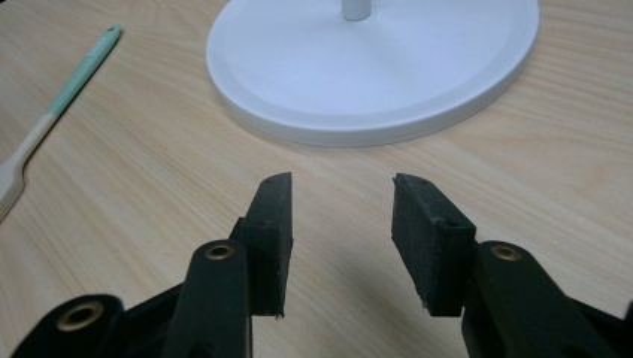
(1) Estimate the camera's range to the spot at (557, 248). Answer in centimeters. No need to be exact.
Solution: 12cm, roughly.
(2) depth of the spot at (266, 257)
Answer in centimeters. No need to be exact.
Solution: Roughly 7cm.
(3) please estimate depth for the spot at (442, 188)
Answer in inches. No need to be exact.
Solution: Depth: 6in.
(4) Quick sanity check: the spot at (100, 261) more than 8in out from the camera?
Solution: no
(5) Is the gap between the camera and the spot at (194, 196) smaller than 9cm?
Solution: no
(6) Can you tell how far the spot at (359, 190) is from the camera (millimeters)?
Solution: It's about 153mm away.
